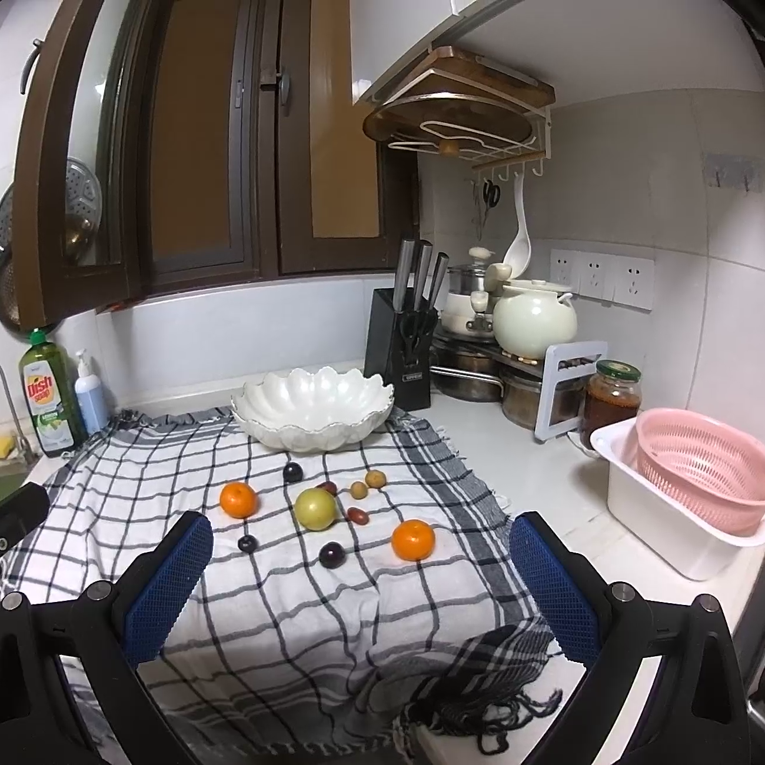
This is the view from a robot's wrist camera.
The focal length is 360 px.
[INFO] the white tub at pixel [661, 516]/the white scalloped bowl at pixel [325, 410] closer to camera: the white tub
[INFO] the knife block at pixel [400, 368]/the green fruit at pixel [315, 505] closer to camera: the green fruit
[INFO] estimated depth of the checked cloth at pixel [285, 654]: 26cm
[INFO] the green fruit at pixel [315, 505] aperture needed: 5cm
